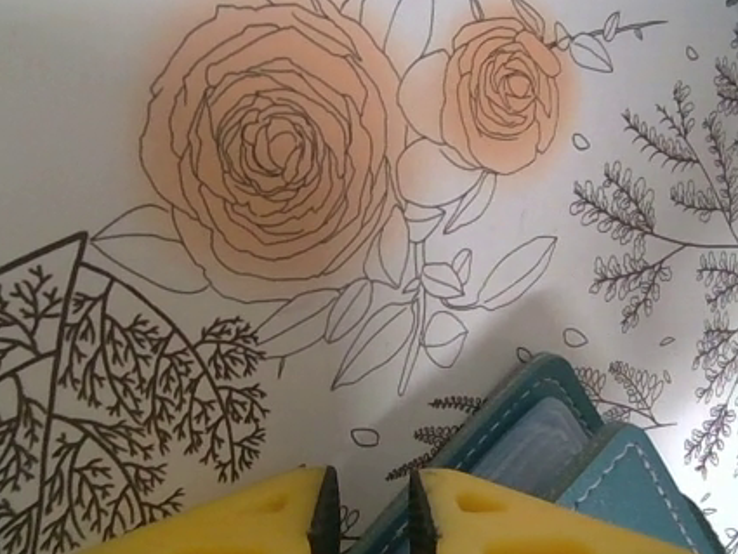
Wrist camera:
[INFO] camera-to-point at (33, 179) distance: 7.8 centimeters
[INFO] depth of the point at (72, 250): 8.1 centimeters
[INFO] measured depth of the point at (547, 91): 11.8 centimeters
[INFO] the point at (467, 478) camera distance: 8.5 centimeters
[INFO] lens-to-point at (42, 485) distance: 8.3 centimeters
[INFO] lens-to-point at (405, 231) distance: 10.6 centimeters
